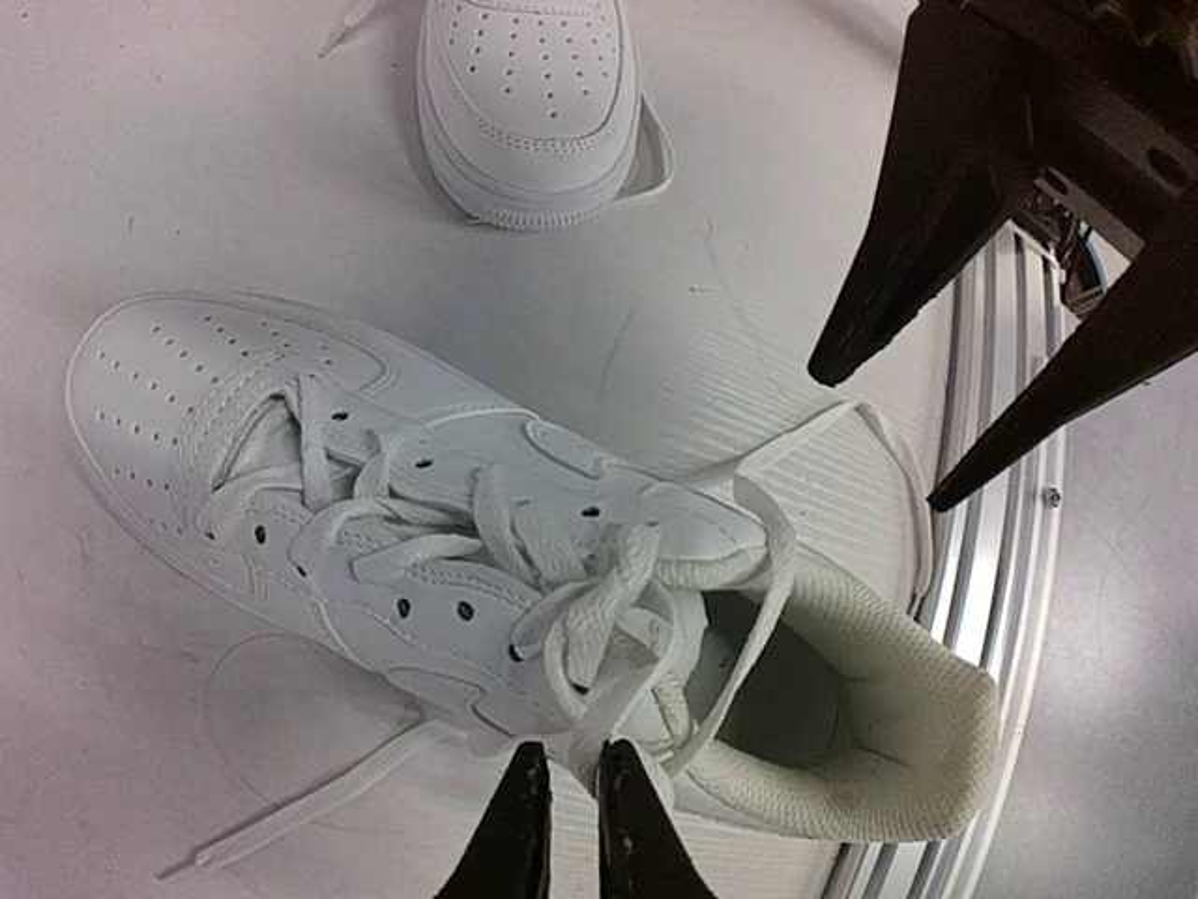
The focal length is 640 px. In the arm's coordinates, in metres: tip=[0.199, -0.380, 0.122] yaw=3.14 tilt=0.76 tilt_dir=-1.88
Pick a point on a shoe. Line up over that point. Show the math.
Shoe: pixel (534, 107)
Where the gripper would land: (581, 757)
Gap right in the picture ≈ 0.000 m
Gap up in the picture ≈ 0.188 m
Picture right, in the arm's axes = (cos(yaw), sin(yaw)) = (cos(3.14), sin(3.14)) = (-1.000, 0.002)
Picture up, in the arm's axes = (-sin(yaw), cos(yaw)) = (-0.002, -1.000)
Move = gap right · picture right + gap up · picture up = 0.000 · (-1.000, 0.002) + 0.188 · (-0.002, -1.000) = (0.000, -0.188) m
Target = tip + move = (0.199, -0.380) + (0.000, -0.188) = (0.199, -0.568) m
Length of the move = √(0.000² + (-0.188)²) = 0.188 m
Lined up before the move (within 0.02 m)? 0.188 ≥ 0.02, so no
